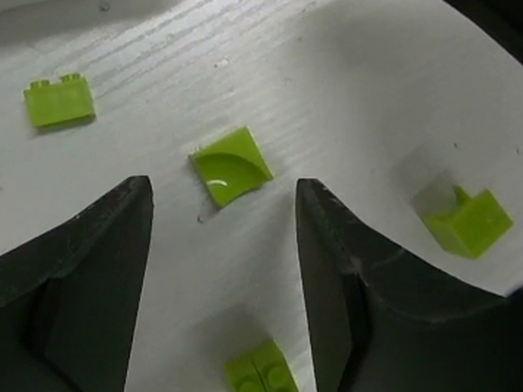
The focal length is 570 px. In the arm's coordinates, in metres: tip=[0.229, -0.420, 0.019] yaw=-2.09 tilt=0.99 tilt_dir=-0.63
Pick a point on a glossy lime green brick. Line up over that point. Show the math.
Glossy lime green brick: pixel (469, 230)
Going straight down, the gripper lands at: (227, 190)
Gap right in the picture ≈ 0.065 m
Gap up in the picture ≈ -0.011 m
Picture right, in the arm's axes = (cos(yaw), sin(yaw)) = (cos(-2.09), sin(-2.09)) = (-0.496, -0.868)
Picture up, in the arm's axes = (-sin(yaw), cos(yaw)) = (0.868, -0.496)
Move = gap right × picture right + gap up × picture up = 0.065 × (-0.496, -0.868) + (-0.011) × (0.868, -0.496) = (-0.042, -0.051) m
Target = tip + move = (0.229, -0.420) + (-0.042, -0.051) = (0.187, -0.471) m
Length of the move = √((-0.042)² + (-0.051)²) = 0.066 m
Lined up before the move (within 0.02 m)? 0.066 ≥ 0.02, so no
